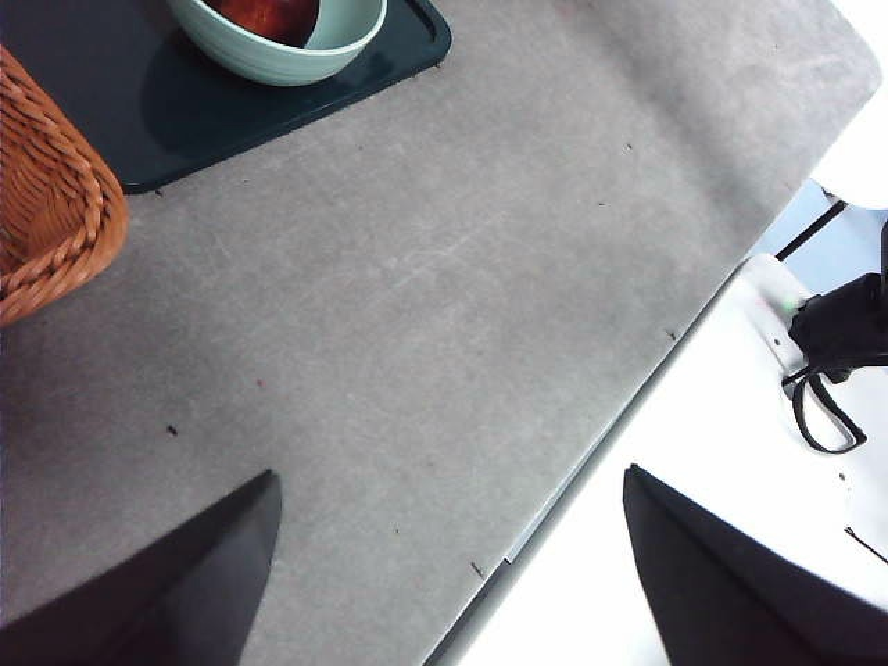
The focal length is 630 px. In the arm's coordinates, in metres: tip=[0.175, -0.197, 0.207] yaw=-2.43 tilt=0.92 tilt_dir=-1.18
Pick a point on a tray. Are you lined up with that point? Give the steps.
Tray: at (161, 111)
Spot straight below the gripper: (295, 593)
Offset right in the image ~ -0.101 m
Offset up in the image ~ 0.229 m
Image right, in the arm's axes = (cos(yaw), sin(yaw)) = (cos(-2.43), sin(-2.43)) = (-0.757, -0.653)
Image up, in the arm's axes = (-sin(yaw), cos(yaw)) = (0.653, -0.757)
Move = offset right * image right + offset up * image up = -0.101 * (-0.757, -0.653) + 0.229 * (0.653, -0.757) = (0.226, -0.107) m
New position = tip + move = (0.175, -0.197) + (0.226, -0.107) = (0.401, -0.304) m
Length of the move = sqrt(0.226**2 + (-0.107)**2) = 0.250 m
Lined up (within 0.02 m)? 0.250 >= 0.02, so no
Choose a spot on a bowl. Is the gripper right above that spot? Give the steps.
Bowl: at (350, 24)
Spot straight below the gripper: (295, 593)
Offset right in the image ~ -0.013 m (measured in the arm's xy plane; from this camera angle, the point appears right of the landing spot)
Offset up in the image ~ 0.303 m
Image right, in the arm's axes = (cos(yaw), sin(yaw)) = (cos(-2.43), sin(-2.43)) = (-0.757, -0.653)
Image up, in the arm's axes = (-sin(yaw), cos(yaw)) = (0.653, -0.757)
Move = offset right * image right + offset up * image up = -0.013 * (-0.757, -0.653) + 0.303 * (0.653, -0.757) = (0.208, -0.221) m
New position = tip + move = (0.175, -0.197) + (0.208, -0.221) = (0.383, -0.418) m
Length of the move = sqrt(0.208**2 + (-0.221)**2) = 0.303 m
Lined up (within 0.02 m)? 0.303 >= 0.02, so no
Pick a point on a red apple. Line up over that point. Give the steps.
Red apple: at (285, 21)
Spot straight below the gripper: (295, 593)
Offset right in the image ~ -0.048 m
Offset up in the image ~ 0.277 m
Image right, in the arm's axes = (cos(yaw), sin(yaw)) = (cos(-2.43), sin(-2.43)) = (-0.757, -0.653)
Image up, in the arm's axes = (-sin(yaw), cos(yaw)) = (0.653, -0.757)
Move = offset right * image right + offset up * image up = -0.048 * (-0.757, -0.653) + 0.277 * (0.653, -0.757) = (0.217, -0.178) m
New position = tip + move = (0.175, -0.197) + (0.217, -0.178) = (0.392, -0.375) m
Length of the move = sqrt(0.217**2 + (-0.178)**2) = 0.281 m
Lined up to begin with (within 0.02 m)? 0.281 >= 0.02, so no
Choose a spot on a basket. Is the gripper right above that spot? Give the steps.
Basket: at (63, 204)
Spot straight below the gripper: (295, 593)
Offset right in the image ~ -0.116 m
Offset up in the image ~ 0.130 m
Image right, in the arm's axes = (cos(yaw), sin(yaw)) = (cos(-2.43), sin(-2.43)) = (-0.757, -0.653)
Image up, in the arm's axes = (-sin(yaw), cos(yaw)) = (0.653, -0.757)
Move = offset right * image right + offset up * image up = -0.116 * (-0.757, -0.653) + 0.130 * (0.653, -0.757) = (0.173, -0.023) m
New position = tip + move = (0.175, -0.197) + (0.173, -0.023) = (0.348, -0.220) m
Length of the move = sqrt(0.173**2 + (-0.023)**2) = 0.175 m
Lined up (within 0.02 m)? 0.175 >= 0.02, so no
